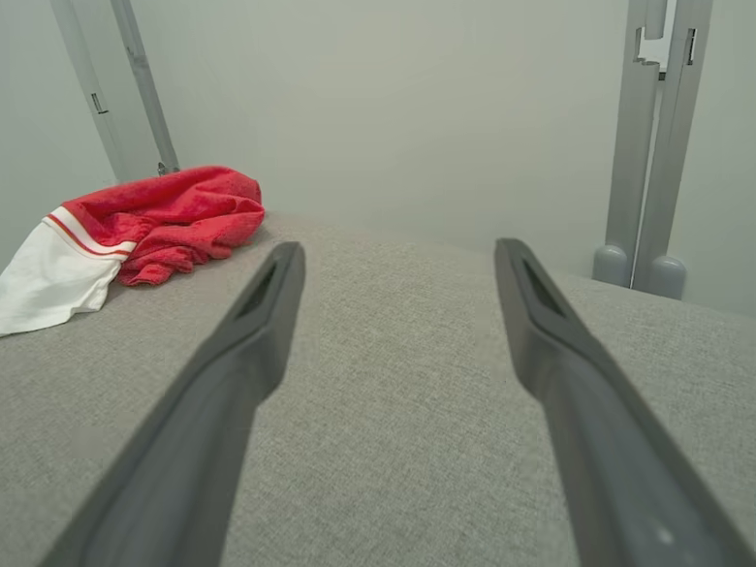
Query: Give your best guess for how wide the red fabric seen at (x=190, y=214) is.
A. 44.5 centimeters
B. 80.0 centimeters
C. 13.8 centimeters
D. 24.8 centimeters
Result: C
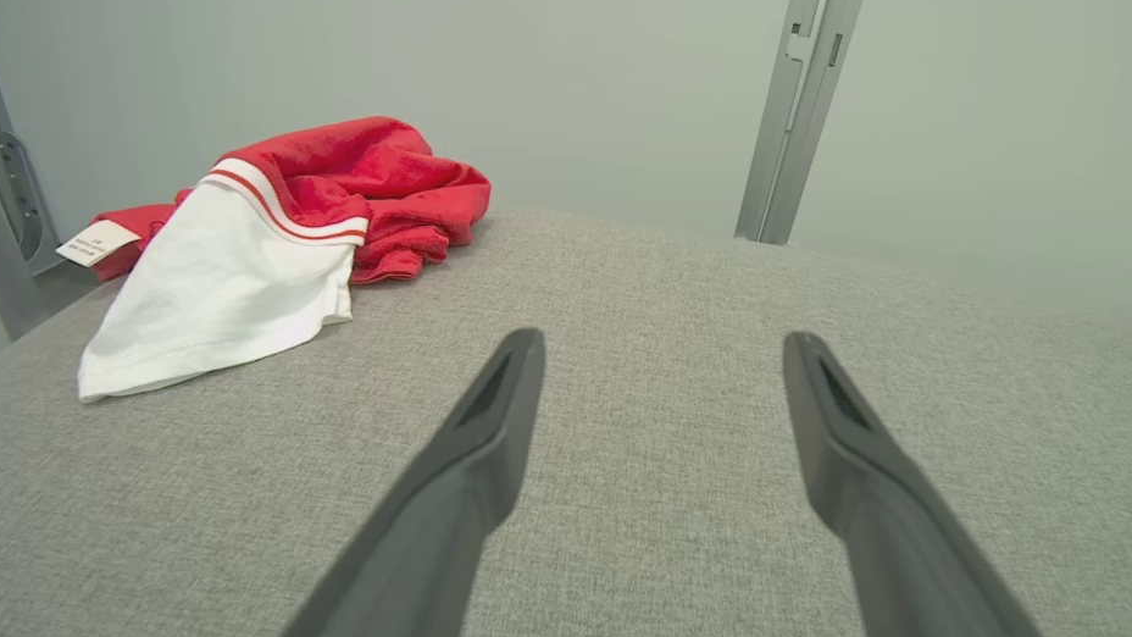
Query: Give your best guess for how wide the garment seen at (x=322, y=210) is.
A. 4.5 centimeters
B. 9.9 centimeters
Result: B
